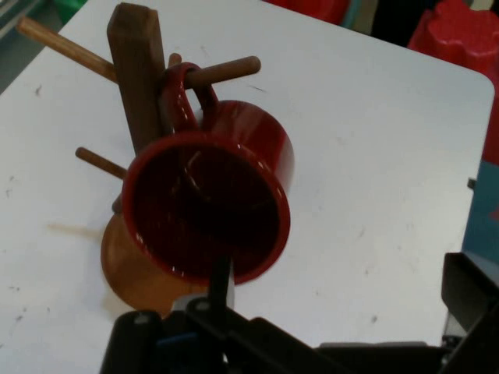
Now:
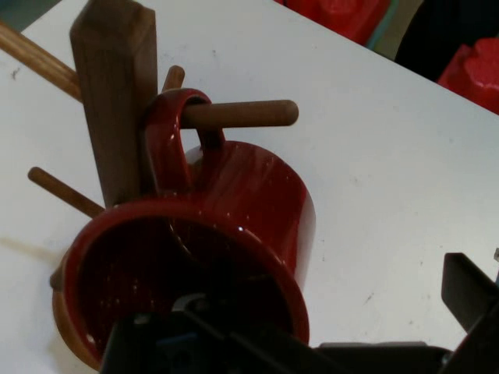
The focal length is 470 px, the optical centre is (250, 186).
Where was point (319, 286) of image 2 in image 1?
[318, 228]
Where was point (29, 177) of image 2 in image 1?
[76, 155]
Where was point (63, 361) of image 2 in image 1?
[117, 311]
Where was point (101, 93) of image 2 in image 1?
[129, 71]
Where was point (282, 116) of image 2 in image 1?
[250, 67]
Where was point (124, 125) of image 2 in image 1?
[146, 92]
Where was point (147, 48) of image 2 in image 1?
[156, 35]
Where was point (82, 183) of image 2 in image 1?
hidden
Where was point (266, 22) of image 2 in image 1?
[244, 16]
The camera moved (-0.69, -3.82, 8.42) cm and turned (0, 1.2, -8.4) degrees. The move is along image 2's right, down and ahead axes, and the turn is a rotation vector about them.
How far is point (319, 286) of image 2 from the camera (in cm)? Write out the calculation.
Match in image 1: (318, 228)
Lens distortion: small
Without the rotation = (318, 228) rotated by (0, -1.2, 8.4) degrees = (301, 237)
Shift in y = 237 - 286 = -49 px
Pixels from centre = 237 - 186 = 51 px
Depth = (focal length · move down - pixels from centre · move ahead) / shift = (470 · (-3.82) - 51 · 8.42) / (-49) = (-1795.4 - 429.42) / (-49) = -2224.82 / (-49) = 45.4 cm
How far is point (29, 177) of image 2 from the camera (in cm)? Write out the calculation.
Match in image 1: (76, 155)
Lens distortion: small
Without the rotation = (76, 155) rotated by (0, -1.2, 8.4) degrees = (71, 129)
Shift in y = 129 - 177 = -48 px
Pixels from centre = 129 - 186 = -57 px
Depth = (focal length · move down - pixels from centre · move ahead) / shift = (470 · (-3.82) - (-57) · 8.42) / (-48) = (-1795.4 - (-479.94)) / (-48) = -1315.46 / (-48) = 27.4 cm
